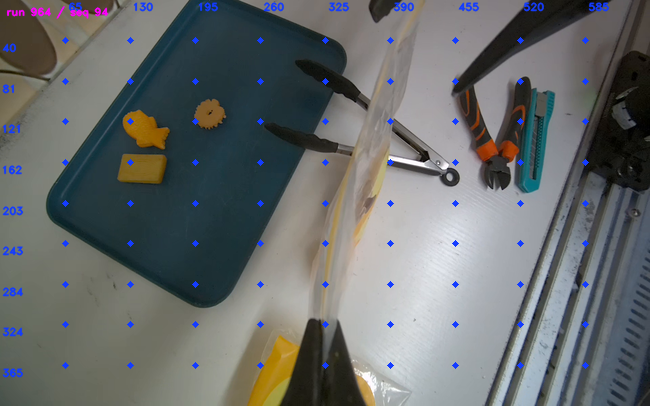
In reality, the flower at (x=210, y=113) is 3.9cm wide.
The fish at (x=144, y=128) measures 3.8cm across.
